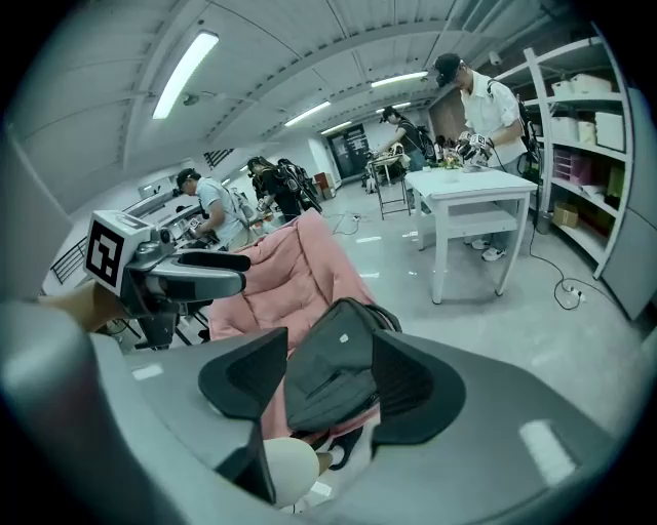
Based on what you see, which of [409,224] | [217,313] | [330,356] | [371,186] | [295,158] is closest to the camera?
[330,356]

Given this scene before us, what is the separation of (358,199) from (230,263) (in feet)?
14.09

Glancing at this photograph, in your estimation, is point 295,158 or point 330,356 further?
point 295,158

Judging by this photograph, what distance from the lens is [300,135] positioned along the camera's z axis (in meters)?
4.45

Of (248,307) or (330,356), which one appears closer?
(330,356)

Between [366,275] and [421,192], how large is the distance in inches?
38.60

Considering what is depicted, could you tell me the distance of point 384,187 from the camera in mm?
4317

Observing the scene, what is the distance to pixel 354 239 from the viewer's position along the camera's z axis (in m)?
2.25

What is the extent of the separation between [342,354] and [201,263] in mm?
374

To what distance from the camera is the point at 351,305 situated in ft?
1.46

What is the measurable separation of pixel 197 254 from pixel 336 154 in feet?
21.73

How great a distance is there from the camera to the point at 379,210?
2854 millimetres

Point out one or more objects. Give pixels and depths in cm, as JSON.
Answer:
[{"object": "backpack", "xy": [334, 370], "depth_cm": 35.4}]

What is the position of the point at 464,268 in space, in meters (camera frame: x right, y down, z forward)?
(1.189, 0.096, 1.092)

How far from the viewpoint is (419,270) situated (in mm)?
1305

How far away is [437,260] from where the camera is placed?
0.81 meters

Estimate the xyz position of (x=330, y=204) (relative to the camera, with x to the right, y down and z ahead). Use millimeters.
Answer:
(51, -1636, 4638)

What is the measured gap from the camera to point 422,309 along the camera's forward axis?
99.2 cm
